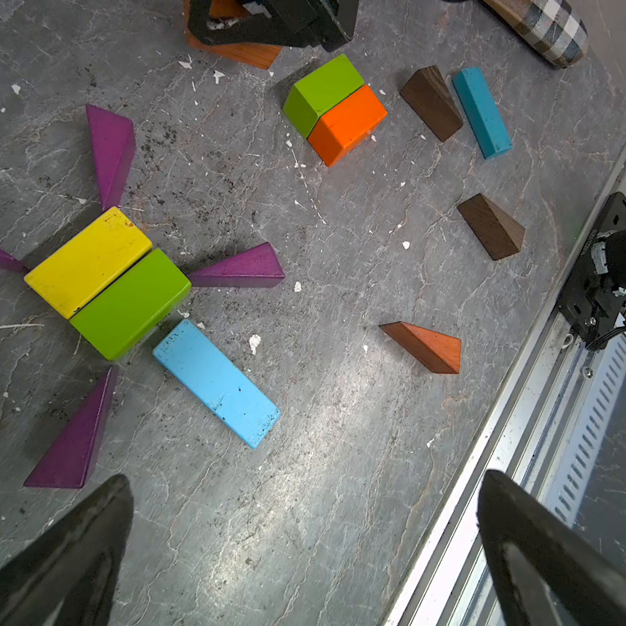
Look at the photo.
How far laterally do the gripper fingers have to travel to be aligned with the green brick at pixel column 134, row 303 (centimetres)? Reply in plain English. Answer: The arm's lateral step to align the jaws with the green brick at pixel column 134, row 303 is 9.6 cm left.
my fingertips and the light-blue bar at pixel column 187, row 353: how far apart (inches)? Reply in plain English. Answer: The gap between the jaw tips and the light-blue bar at pixel column 187, row 353 is about 5.6 in.
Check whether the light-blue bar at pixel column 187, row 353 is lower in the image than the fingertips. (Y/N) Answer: N.
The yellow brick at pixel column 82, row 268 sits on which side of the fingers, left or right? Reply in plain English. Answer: Relative to the gripper, the yellow brick at pixel column 82, row 268 is on the left.
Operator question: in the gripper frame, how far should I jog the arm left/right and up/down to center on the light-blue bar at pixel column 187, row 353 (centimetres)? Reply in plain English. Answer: To center the light-blue bar at pixel column 187, row 353 on the tool axis, the gripper moves 7.3 cm left and 3.7 cm down.
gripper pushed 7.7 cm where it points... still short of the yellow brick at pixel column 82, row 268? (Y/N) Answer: Y
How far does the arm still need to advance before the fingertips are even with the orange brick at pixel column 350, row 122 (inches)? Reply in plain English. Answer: Only counting the approach direction, the orange brick at pixel column 350, row 122 is forward of the fingertip plane by 9.6 in.
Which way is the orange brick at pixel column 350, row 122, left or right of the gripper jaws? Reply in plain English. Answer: The side of the gripper that the orange brick at pixel column 350, row 122 is on is the right.
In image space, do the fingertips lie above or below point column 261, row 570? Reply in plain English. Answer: In the photo, the fingertips are above point column 261, row 570.
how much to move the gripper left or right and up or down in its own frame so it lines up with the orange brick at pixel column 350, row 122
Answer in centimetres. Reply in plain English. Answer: Aligning the claw with the orange brick at pixel column 350, row 122 in the gripper's frame takes 3.6 cm right and 8.0 cm up.
